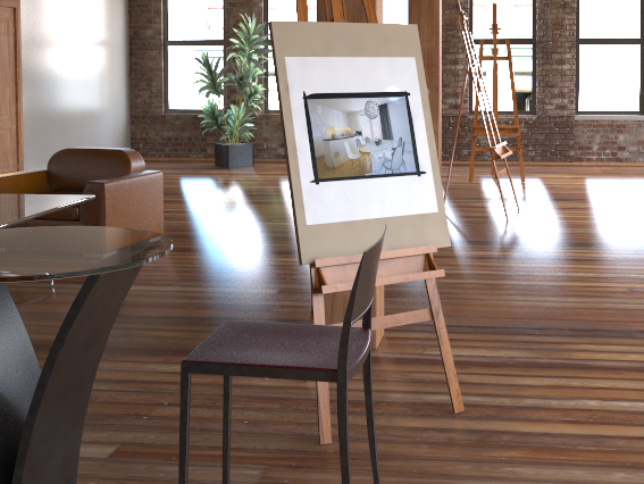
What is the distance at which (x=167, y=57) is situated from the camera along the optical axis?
575 inches

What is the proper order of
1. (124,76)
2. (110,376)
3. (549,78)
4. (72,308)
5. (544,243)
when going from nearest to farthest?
(72,308) → (110,376) → (544,243) → (549,78) → (124,76)

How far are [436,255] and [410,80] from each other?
11.0 feet

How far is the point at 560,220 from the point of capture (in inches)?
349

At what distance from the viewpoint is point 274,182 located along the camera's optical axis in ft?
39.2

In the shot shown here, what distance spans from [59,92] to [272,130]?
3.17 metres

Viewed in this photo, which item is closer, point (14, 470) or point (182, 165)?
point (14, 470)

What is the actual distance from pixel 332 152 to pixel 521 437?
129 centimetres

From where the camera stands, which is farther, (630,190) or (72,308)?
(630,190)

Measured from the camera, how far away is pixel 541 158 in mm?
13726

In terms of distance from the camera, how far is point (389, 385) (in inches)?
176

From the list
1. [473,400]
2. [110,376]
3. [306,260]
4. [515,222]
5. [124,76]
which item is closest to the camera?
[306,260]

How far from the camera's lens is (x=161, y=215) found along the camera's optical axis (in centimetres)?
797

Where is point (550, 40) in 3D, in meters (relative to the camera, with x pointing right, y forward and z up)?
(3.12, 13.42, 2.74)

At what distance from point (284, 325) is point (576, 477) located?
1370mm

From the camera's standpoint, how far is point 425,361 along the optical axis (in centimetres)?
480

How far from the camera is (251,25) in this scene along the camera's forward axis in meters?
13.4

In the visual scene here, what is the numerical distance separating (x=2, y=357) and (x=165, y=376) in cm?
190

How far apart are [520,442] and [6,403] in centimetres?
190

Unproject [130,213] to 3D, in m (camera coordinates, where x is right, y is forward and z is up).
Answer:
(-1.41, 7.53, 0.22)

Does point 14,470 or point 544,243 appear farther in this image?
point 544,243

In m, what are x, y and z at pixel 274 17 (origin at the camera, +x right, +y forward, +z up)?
(-0.69, 14.26, 3.21)

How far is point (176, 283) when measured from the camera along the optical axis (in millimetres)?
6564
